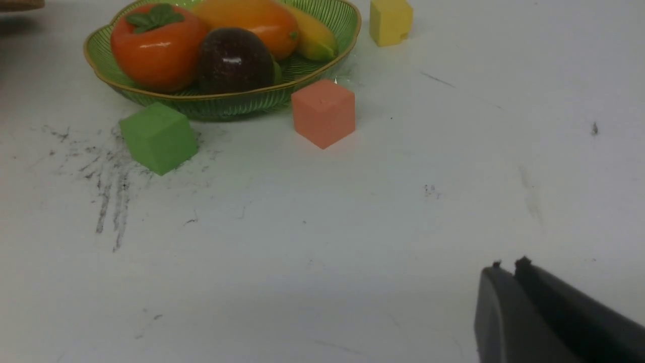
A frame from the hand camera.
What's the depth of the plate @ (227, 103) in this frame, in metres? The plate @ (227, 103) sits about 0.352 metres away.
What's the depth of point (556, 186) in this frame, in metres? Point (556, 186) sits about 0.312 metres away.
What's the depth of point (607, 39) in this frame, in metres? Point (607, 39) sits about 0.467 metres away.
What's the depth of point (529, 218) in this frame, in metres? Point (529, 218) sits about 0.293 metres away.
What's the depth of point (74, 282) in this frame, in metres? Point (74, 282) sits about 0.268 metres away.
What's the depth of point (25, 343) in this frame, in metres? Point (25, 343) sits about 0.241 metres away.
